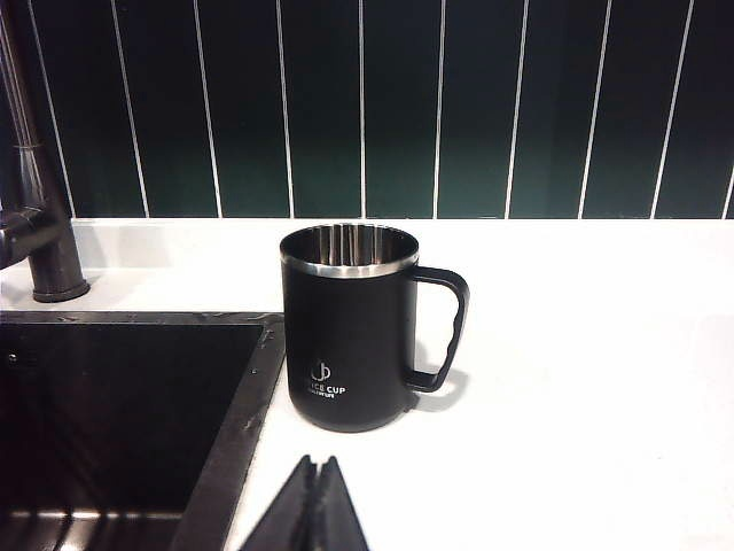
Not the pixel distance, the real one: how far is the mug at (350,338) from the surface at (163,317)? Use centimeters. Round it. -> They're about 23 centimeters apart.
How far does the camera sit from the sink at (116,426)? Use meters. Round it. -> 0.47 meters, roughly.
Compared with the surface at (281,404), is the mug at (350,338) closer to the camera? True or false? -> True.
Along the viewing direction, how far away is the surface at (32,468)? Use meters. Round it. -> The depth is 0.48 meters.
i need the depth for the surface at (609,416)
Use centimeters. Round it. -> It's 33 centimeters away.
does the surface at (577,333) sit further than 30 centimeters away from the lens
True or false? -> True.
